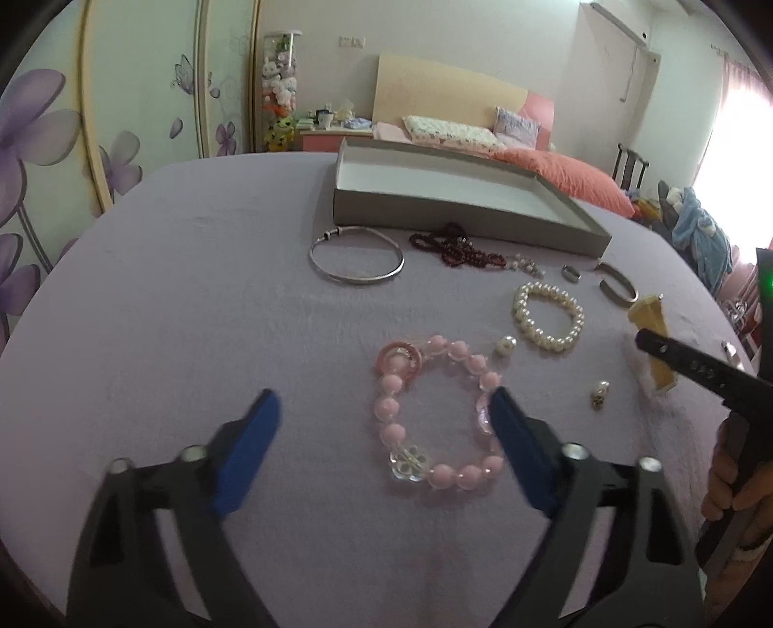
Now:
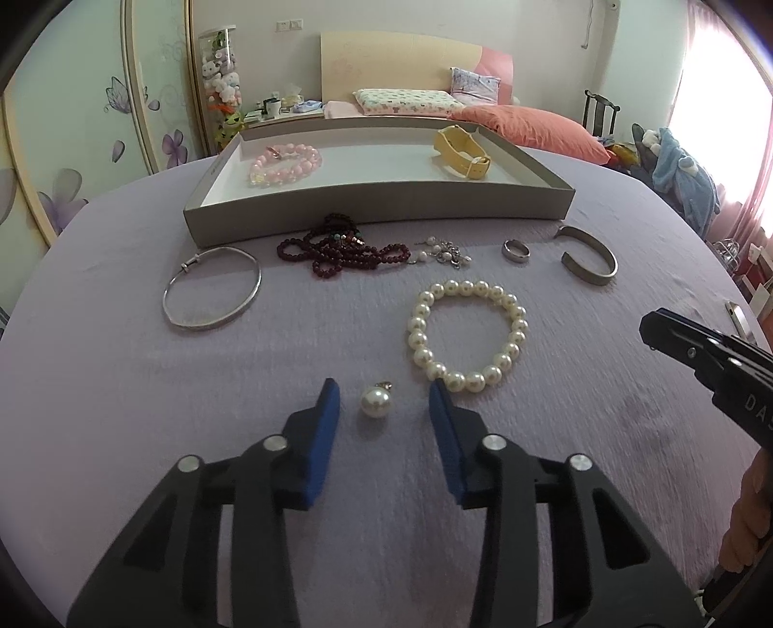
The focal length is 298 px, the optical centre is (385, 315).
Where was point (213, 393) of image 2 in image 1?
[379, 329]
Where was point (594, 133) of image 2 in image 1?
[623, 186]
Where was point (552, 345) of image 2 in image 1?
[596, 335]
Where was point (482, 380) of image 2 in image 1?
[562, 344]
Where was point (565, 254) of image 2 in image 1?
[603, 281]
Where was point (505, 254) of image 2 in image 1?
[563, 274]
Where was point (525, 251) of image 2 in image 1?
[577, 275]
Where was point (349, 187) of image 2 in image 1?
[469, 206]
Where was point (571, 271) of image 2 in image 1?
[606, 294]
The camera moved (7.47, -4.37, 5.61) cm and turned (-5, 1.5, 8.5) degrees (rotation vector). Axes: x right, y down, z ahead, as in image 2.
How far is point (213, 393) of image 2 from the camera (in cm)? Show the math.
Match in image 1: (379, 329)
Lens distortion: too large to triangulate
Depth ≈ 12.3 cm
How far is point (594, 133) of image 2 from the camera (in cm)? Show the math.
Match in image 1: (623, 186)
Lens distortion: too large to triangulate
Depth ≈ 172.7 cm
